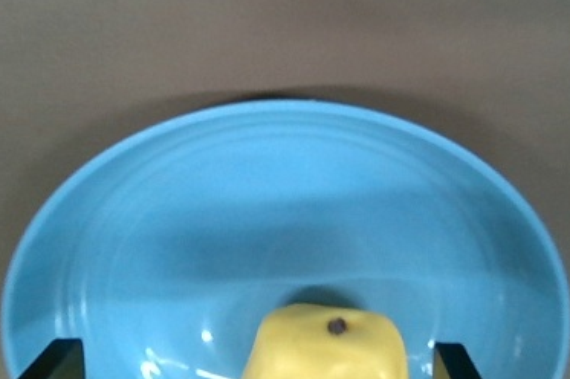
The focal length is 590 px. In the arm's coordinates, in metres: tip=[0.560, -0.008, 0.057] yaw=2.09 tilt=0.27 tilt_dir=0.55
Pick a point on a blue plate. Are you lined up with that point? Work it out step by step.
Blue plate: at (229, 213)
Where the gripper would land: (269, 253)
Offset right in the picture ≈ -0.013 m
Offset up in the picture ≈ 0.018 m
Picture right, in the arm's axes = (cos(yaw), sin(yaw)) = (cos(2.09), sin(2.09)) = (-0.496, 0.868)
Picture up, in the arm's axes = (-sin(yaw), cos(yaw)) = (-0.868, -0.496)
Move = offset right × picture right + offset up × picture up = -0.013 × (-0.496, 0.868) + 0.018 × (-0.868, -0.496) = (-0.009, -0.020) m
Target = tip + move = (0.560, -0.008) + (-0.009, -0.020) = (0.551, -0.028) m
Distance to move = √((-0.009)² + (-0.020)²) = 0.022 m
Lined up (within 0.02 m)? 0.022 ≥ 0.02, so no
